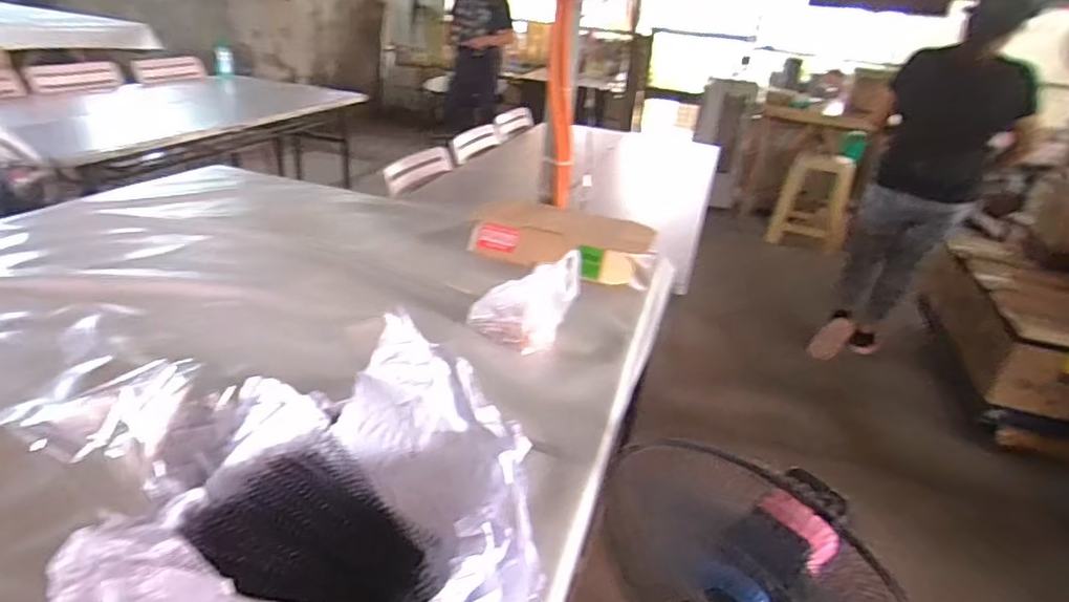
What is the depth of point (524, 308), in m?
0.879
